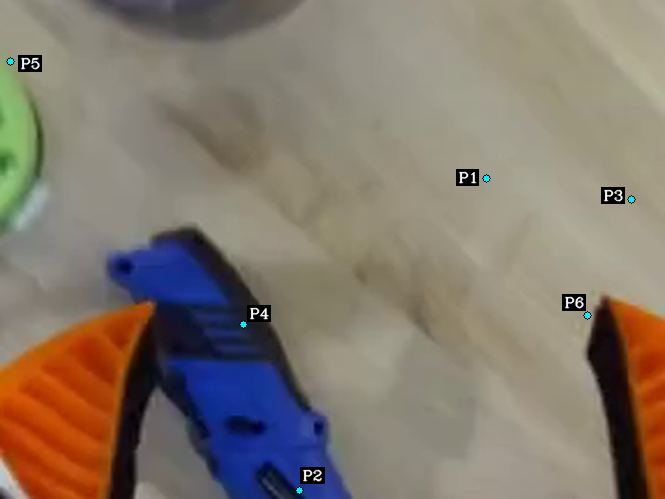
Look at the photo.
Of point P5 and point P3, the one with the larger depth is point P3.
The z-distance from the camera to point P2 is 14.1 inches.
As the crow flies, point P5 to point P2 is 8.8 inches.
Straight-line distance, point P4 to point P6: 8.1 inches.
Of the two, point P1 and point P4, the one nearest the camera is point P4.
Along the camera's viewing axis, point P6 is 18.1 inches out.
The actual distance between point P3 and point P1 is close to 3.6 inches.
